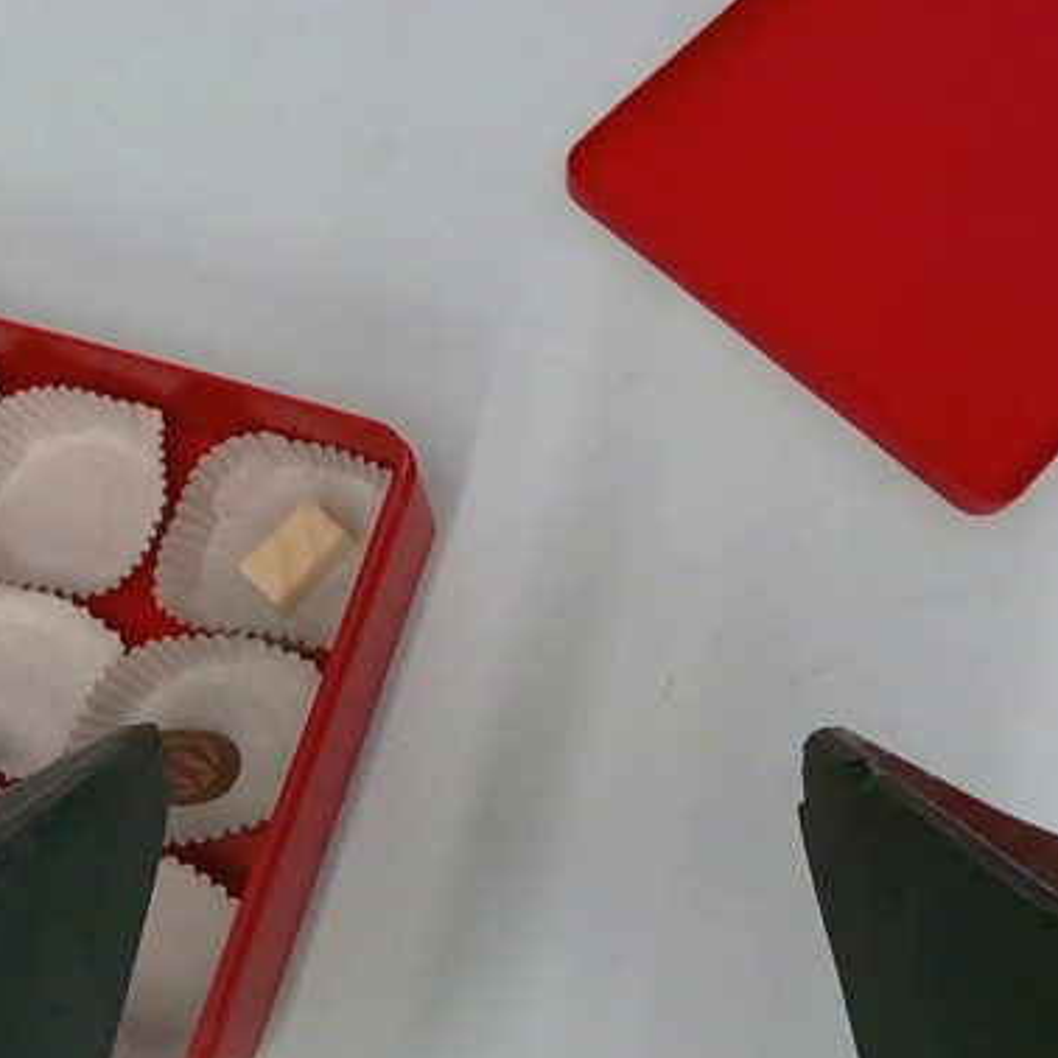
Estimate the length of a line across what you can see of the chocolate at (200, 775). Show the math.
Real size ≈ 2.3 cm
Edges: (200, 731), (200, 804)
Size in pixels = 804 − 731 = 73 px
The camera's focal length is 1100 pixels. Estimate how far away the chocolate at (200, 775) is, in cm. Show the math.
Depth = focal length × real size ÷ size in pixels = 1100 × 2.3 ÷ 73 = 34.7 cm
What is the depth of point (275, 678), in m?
0.35
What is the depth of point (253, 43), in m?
0.43
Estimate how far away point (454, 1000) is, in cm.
33.5
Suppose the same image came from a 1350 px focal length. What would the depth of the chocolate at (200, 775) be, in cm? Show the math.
Depth = focal length × real size ÷ size in pixels = 1350 × 2.3 ÷ 73 = 42.5 cm
